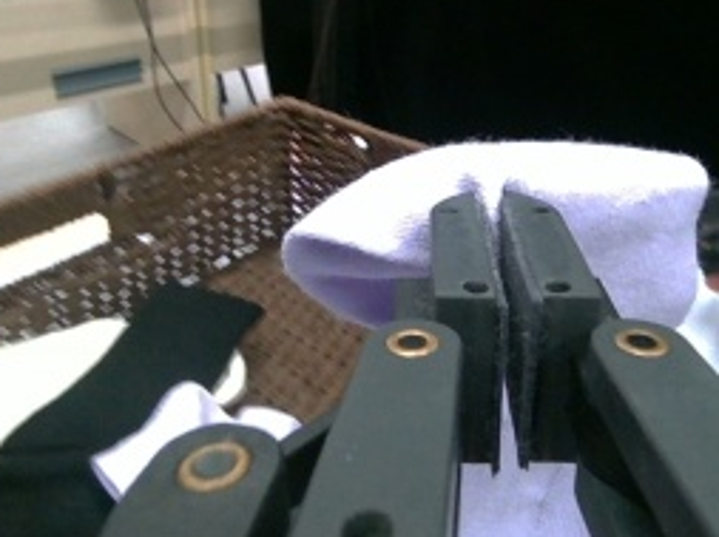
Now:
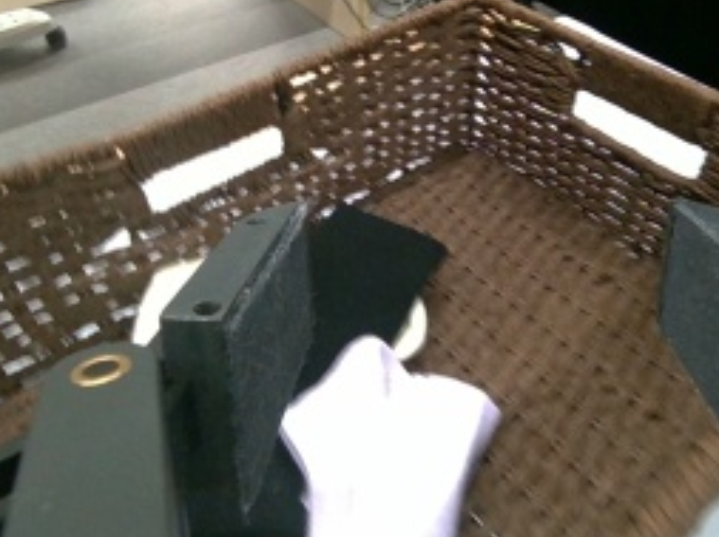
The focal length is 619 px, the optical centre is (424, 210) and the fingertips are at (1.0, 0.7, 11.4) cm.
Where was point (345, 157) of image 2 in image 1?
[170, 243]
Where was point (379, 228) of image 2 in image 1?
[200, 298]
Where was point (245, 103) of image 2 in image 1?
[70, 191]
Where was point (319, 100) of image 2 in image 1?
[143, 191]
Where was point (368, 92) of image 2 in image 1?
[189, 184]
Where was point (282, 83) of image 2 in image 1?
[106, 175]
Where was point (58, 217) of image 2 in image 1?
out of view
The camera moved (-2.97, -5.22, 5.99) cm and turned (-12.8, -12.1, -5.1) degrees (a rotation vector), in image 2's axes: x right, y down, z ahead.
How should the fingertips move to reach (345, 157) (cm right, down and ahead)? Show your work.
Match in image 1: (170, 243)
Lens distortion: small
With the camera's turn undone = (170, 243) rotated by (12.8, 12.1, 5.1) degrees = (314, 89)
Parallax in y = 89 - 157 = -68 px
Pixels from centre = 89 - 210 = -121 px
Depth = (focal length × move down - pixels from centre × move ahead) / parallax = (619 × (-5.22) - (-121) × 5.99) / (-68) = (-3231.18 - (-724.79)) / (-68) = -2506.39 / (-68) = 36.9 cm
Right of the camera = (x - centre x) × depth / focal length = (345 - 424) × 36.9 / 619 = -4.7 cm
Down from the camera = (y - centre y) × depth / focal length = (157 - 210) × 36.9 / 619 = -3.2 cm
From the fingertips = (right, down, depth) - fingertips = (-4.7, -3.2, 36.9) - (1.0, 0.7, 11.4) = (-5.7, -3.9, 25.5) cm
Between the fingers? no
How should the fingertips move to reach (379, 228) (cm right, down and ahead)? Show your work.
Match in image 1: (200, 298)
Lens distortion: small
With the camera's turn undone = (200, 298) rotated by (12.8, 12.1, 5.1) degrees = (340, 144)
Parallax in y = 144 - 228 = -84 px
Pixels from centre = 144 - 210 = -66 px
Depth = (focal length × move down - pixels from centre × move ahead) / parallax = (619 × (-5.22) - (-66) × 5.99) / (-84) = (-3231.18 - (-395.34)) / (-84) = -2835.84 / (-84) = 33.8 cm
Right of the camera = (x - centre x) × depth / focal length = (379 - 424) × 33.8 / 619 = -2.5 cm
Down from the camera = (y - centre y) × depth / focal length = (228 - 210) × 33.8 / 619 = 1.0 cm
From the fingertips = (right, down, depth) - fingertips = (-2.5, 1.0, 33.8) - (1.0, 0.7, 11.4) = (-3.5, 0.3, 22.4) cm
Between the fingers? no
